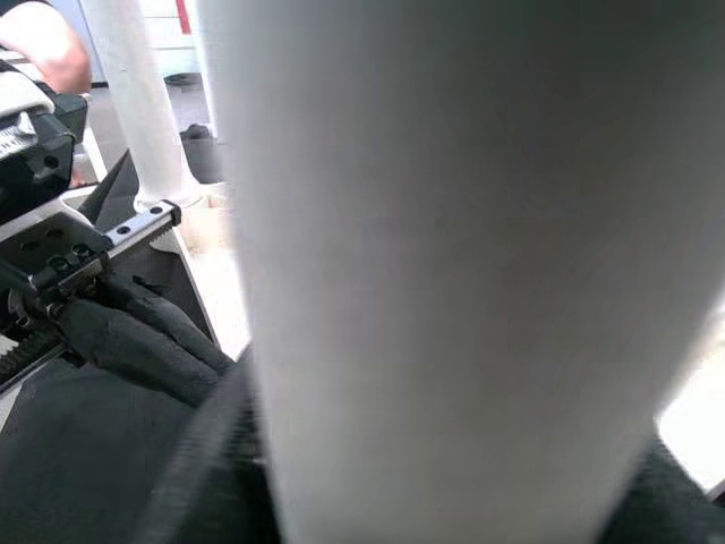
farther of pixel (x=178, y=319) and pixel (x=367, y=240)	pixel (x=178, y=319)
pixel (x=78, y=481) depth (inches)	8
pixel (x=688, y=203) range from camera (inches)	2
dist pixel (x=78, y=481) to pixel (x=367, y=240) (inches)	8
